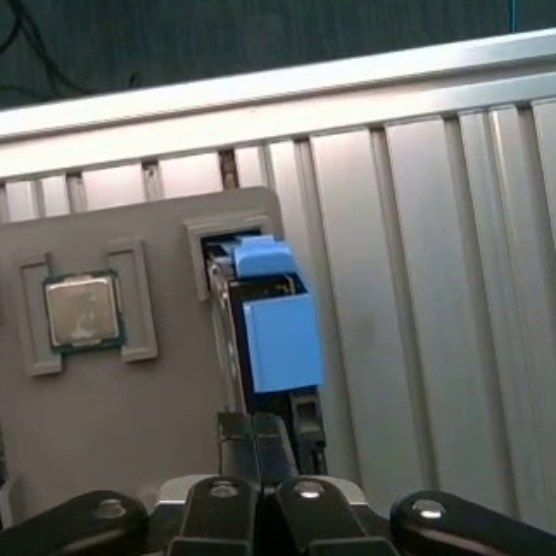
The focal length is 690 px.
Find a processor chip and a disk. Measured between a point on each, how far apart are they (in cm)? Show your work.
Processor chip: at (80, 309), depth ≈ 33.2 cm
Disk: at (278, 335), depth ≈ 19.4 cm
Gap in the image plane ≈ 8.5 cm
Depth gap = 33.2 − 19.4 = 13.8 cm
Distance = √(gap in the image plane² + depth gap²) = √(8.5² + 13.8²) = 16.2 cm
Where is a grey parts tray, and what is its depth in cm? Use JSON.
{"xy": [168, 232], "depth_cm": 34.7}
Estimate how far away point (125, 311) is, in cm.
33.5
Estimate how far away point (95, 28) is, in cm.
118.7
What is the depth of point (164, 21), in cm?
118.9
